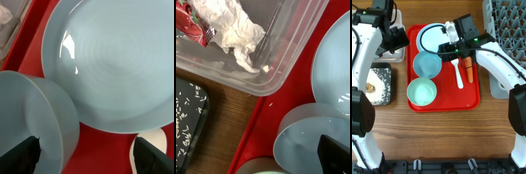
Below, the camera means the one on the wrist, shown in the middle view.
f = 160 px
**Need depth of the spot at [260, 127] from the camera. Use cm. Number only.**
25.2

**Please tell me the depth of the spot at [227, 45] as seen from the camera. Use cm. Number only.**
18.4

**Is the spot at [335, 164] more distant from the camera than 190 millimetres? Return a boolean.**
False

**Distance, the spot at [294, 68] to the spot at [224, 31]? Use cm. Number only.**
11.4

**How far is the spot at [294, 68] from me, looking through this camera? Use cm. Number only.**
23.9

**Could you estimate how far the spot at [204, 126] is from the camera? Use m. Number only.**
0.239

